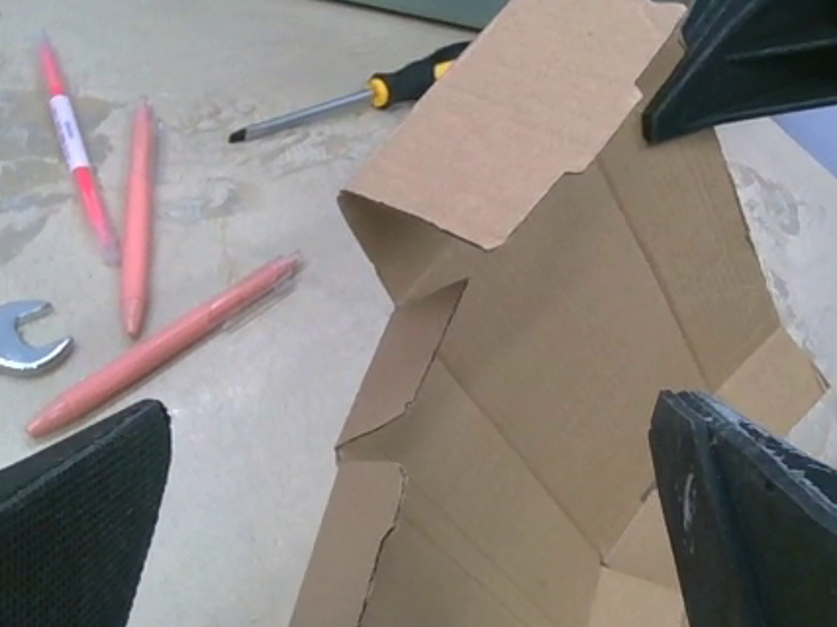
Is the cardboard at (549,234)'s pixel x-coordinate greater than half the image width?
yes
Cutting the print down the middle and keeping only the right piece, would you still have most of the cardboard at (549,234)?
yes
